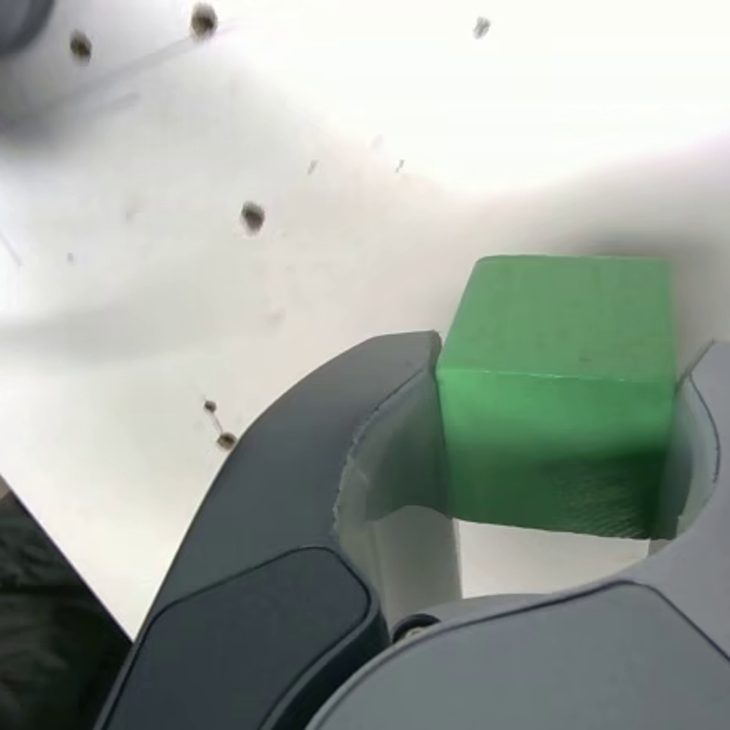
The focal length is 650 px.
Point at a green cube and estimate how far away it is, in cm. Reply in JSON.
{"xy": [559, 386], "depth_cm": 10.1}
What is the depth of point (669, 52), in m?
0.197
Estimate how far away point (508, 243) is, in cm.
23.9
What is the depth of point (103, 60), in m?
0.233
